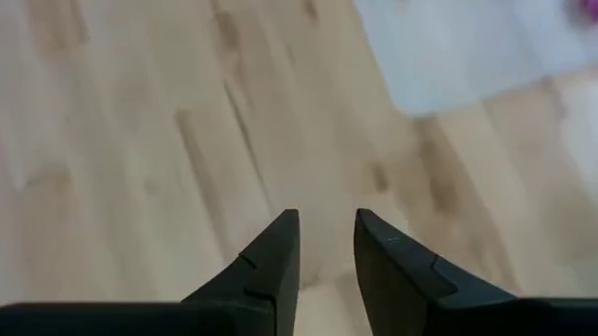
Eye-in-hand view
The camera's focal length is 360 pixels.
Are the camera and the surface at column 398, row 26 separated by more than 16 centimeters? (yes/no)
yes
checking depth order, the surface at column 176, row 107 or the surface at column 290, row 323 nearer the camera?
The surface at column 290, row 323 is closer to the camera.
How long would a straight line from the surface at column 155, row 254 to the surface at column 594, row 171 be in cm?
I get 32.3 centimeters.
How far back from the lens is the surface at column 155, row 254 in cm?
Approximately 25.4 centimeters.
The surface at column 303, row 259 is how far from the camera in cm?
Somewhere near 25.2 centimeters.
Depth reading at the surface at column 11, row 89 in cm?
Somewhere near 27.3 centimeters.
